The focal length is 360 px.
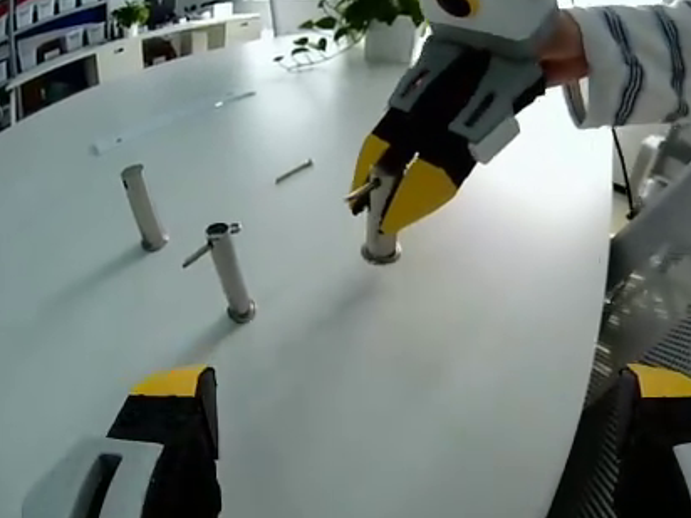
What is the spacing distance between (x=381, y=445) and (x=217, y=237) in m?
0.128

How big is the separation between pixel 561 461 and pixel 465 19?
0.243 metres

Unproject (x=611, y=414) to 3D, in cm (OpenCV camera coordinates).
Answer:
(16.3, 10.9, 16.6)

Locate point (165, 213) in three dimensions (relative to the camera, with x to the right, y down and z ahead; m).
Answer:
(-0.166, -0.036, 0.293)

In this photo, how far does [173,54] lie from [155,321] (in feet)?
13.489

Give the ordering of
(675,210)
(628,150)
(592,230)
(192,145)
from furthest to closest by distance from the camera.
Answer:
1. (628,150)
2. (192,145)
3. (592,230)
4. (675,210)

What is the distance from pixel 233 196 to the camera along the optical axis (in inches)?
12.32

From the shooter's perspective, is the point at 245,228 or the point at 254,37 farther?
the point at 254,37

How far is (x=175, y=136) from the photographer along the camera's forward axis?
421 millimetres

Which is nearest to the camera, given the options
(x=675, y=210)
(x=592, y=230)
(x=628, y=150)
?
(x=675, y=210)

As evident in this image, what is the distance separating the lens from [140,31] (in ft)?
7.801

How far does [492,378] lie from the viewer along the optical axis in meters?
0.180

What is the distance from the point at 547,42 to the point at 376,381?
0.220m

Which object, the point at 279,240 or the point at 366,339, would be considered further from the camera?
the point at 279,240

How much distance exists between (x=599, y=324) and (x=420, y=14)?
727 millimetres

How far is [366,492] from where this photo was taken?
0.138 m

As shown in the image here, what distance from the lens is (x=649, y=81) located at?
0.153 m

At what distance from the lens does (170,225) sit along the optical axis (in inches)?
11.06

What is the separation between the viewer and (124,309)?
0.212 metres

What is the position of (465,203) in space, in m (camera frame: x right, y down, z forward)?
(0.109, -0.050, 0.308)

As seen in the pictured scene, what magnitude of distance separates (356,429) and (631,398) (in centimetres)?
12.5

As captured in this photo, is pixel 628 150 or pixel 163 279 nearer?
pixel 163 279

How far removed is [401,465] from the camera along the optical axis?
148 mm
